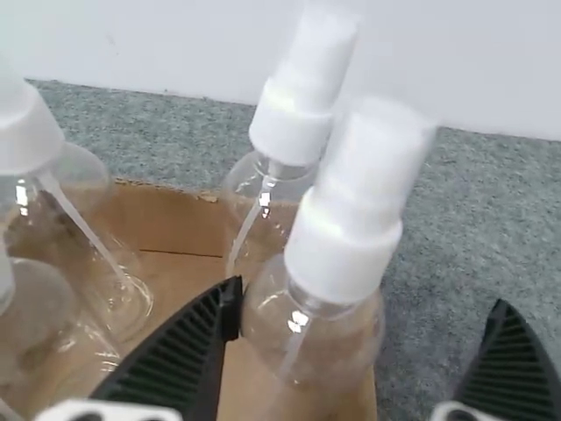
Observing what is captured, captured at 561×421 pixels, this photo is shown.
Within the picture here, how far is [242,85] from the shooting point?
0.400m

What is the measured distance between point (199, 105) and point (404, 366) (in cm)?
30.7

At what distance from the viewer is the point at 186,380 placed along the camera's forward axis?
0.288ft

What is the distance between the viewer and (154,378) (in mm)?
85

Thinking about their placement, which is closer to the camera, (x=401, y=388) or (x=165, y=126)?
(x=401, y=388)

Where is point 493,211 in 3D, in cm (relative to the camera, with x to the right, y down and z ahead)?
(17.4, 0.1, 33.6)

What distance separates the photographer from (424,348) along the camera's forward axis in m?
0.263

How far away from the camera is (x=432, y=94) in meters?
0.382

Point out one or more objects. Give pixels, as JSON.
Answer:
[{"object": "capped bottle", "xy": [320, 329]}]

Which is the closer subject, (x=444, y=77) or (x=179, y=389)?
(x=179, y=389)

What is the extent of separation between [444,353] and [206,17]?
33.2 cm

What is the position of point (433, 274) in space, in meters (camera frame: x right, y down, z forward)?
(0.108, 0.047, 0.295)

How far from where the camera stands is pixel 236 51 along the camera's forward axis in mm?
376

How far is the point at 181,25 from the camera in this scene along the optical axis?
36.1 centimetres

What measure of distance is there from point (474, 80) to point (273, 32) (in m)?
0.191

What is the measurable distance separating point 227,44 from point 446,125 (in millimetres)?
231

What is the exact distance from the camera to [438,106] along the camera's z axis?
1.281ft
